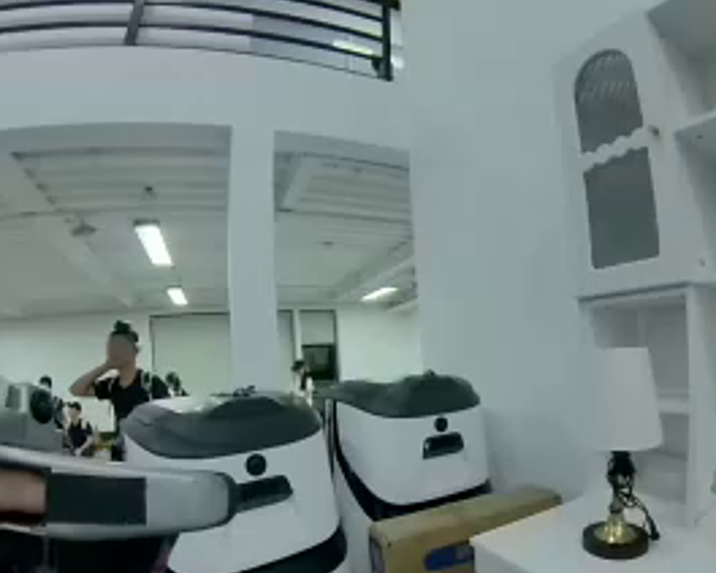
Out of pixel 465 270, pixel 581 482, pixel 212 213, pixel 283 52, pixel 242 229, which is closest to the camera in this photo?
pixel 581 482

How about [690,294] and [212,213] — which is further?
[212,213]

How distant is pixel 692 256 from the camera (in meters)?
0.662

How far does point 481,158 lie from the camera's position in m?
1.757

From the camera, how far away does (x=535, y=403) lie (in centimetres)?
133.4

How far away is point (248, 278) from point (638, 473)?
6.006 feet

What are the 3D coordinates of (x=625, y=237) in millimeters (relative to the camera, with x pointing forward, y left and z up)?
(800, -579, 133)

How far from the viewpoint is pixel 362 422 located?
4.390 feet

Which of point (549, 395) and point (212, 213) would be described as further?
point (212, 213)

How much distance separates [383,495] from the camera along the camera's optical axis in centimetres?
122.0

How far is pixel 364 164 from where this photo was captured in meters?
2.978

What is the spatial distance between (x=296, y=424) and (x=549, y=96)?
139.8 cm

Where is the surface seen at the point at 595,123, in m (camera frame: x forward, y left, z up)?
(0.892, -0.550, 0.421)

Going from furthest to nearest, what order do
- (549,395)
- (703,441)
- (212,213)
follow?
(212,213)
(549,395)
(703,441)

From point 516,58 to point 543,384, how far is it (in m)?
1.308

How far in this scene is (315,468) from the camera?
107.1cm

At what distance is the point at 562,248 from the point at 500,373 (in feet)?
1.854

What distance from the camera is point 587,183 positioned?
2.985 feet

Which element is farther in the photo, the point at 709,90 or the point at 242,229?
the point at 242,229

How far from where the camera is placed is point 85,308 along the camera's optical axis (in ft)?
16.047

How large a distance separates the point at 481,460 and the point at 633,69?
1.309 metres

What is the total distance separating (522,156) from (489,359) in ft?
2.718

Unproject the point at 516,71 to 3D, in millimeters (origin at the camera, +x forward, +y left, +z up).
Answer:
(1545, -597, 889)
